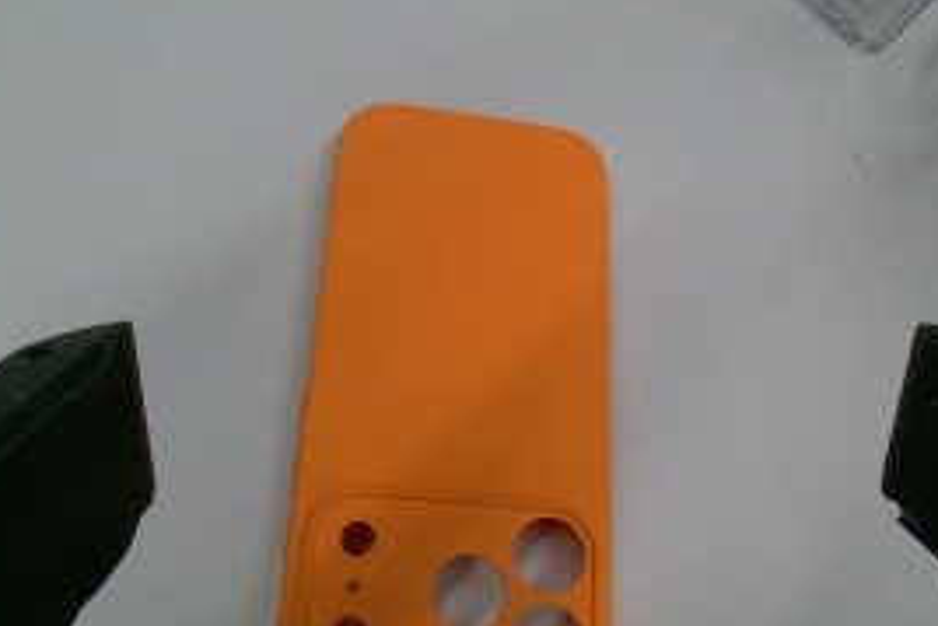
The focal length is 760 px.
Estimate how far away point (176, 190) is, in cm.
20.4
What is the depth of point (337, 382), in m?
0.182
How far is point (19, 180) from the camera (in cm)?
19.7
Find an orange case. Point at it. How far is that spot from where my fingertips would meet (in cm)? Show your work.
Where the fingertips would meet: at (537, 363), depth ≈ 11.2 cm
Orange case: at (456, 400), depth ≈ 18.6 cm
Ahead = object depth - fingertip depth = 18.6 - 11.2 = 7.4 cm
Right of the fingertips ≈ -1.3 cm
Down from the fingertips ≈ 1.0 cm
Straight-line distance = √(ahead² + right² + down²) = √(7.4² + (-1.3)² + 1.0²) = 7.6 cm
